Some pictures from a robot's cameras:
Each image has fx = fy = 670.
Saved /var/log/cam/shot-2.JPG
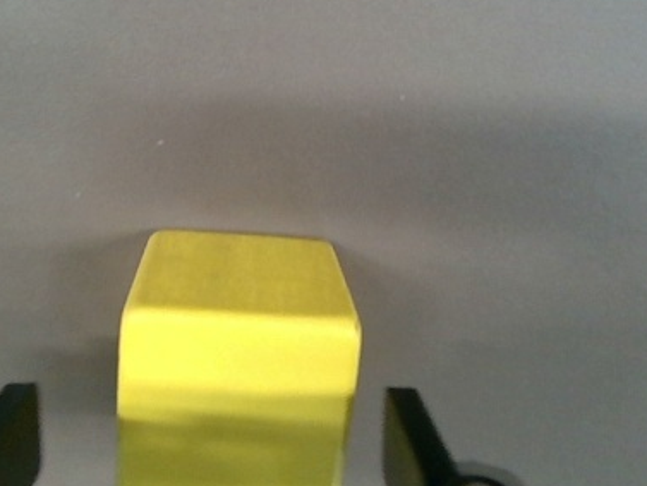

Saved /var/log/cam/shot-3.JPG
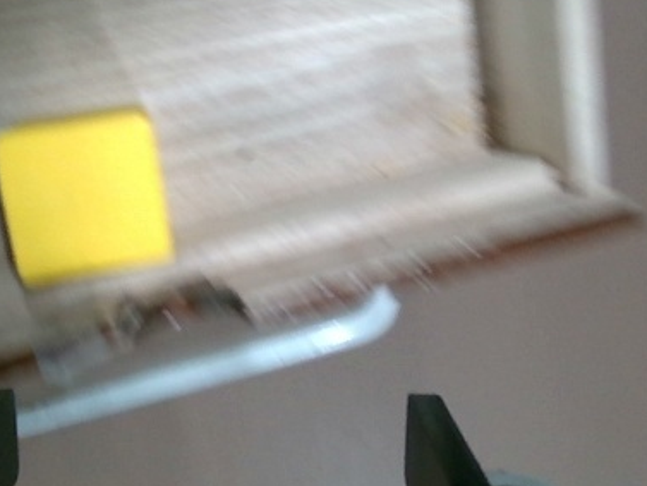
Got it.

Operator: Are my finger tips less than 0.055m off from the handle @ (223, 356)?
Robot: nope
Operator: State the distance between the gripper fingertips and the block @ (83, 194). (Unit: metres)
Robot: Approximately 0.097m.
